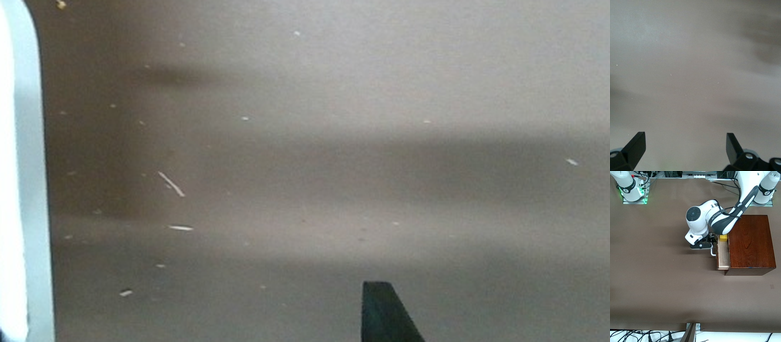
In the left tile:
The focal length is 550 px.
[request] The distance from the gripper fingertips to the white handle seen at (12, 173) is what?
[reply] About 0.075 m.
